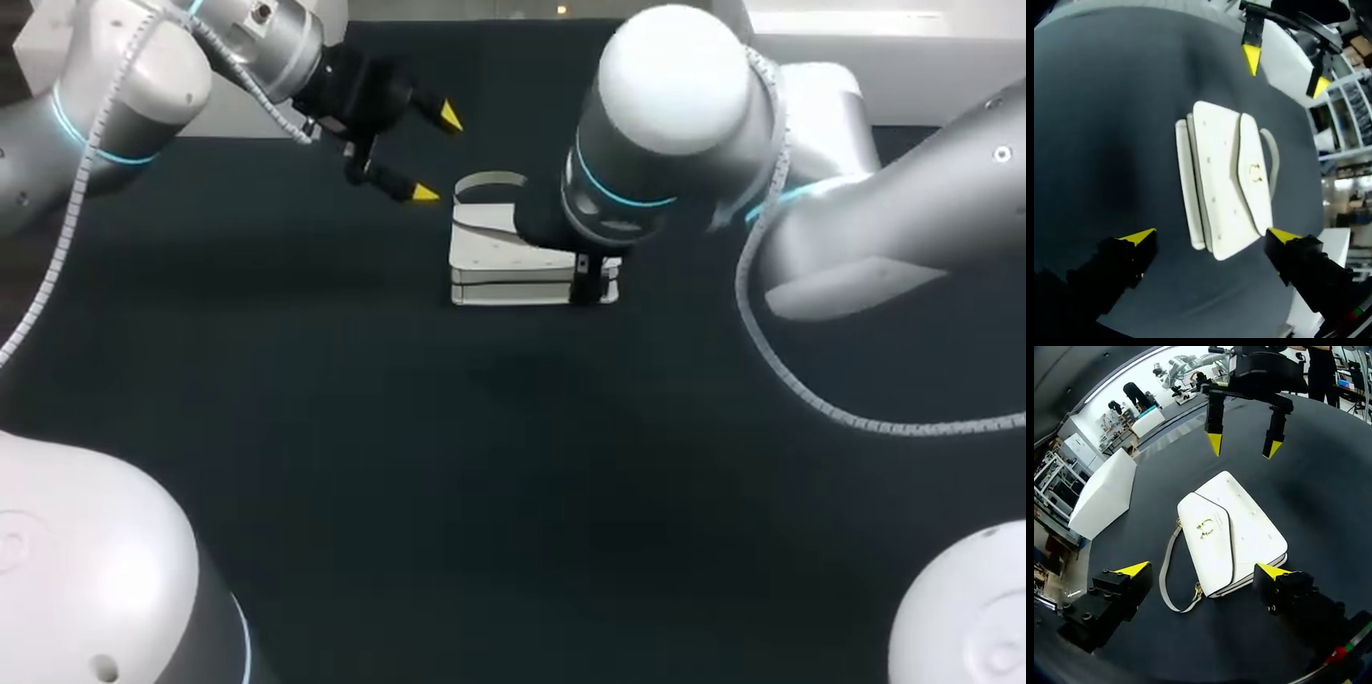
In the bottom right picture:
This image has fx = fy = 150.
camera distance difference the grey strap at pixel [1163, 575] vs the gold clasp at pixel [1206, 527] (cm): 4.8
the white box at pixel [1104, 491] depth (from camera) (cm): 43.4
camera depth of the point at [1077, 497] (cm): 261.6
